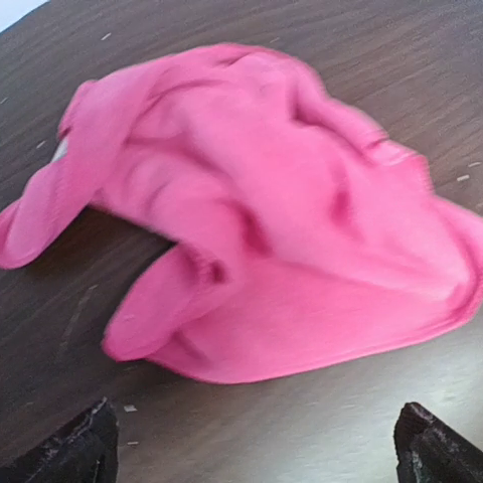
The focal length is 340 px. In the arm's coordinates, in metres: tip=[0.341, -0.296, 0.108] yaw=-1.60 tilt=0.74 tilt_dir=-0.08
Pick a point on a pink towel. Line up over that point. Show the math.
Pink towel: pixel (319, 256)
Going straight down, the gripper lands at: (248, 395)
Error right in the image ≈ 0.036 m
Error up in the image ≈ 0.074 m
Image right, in the arm's axes = (cos(yaw), sin(yaw)) = (cos(-1.60), sin(-1.60)) = (-0.029, -1.000)
Image up, in the arm's axes = (-sin(yaw), cos(yaw)) = (1.000, -0.029)
Move = error right × image right + error up × image up = 0.036 × (-0.029, -1.000) + 0.074 × (1.000, -0.029) = (0.073, -0.038) m
Target = tip + move = (0.341, -0.296) + (0.073, -0.038) = (0.414, -0.334) m
Length of the move = √(0.073² + (-0.038)²) = 0.082 m
Lined up before moving (within 0.02 m)? 0.082 ≥ 0.02, so no
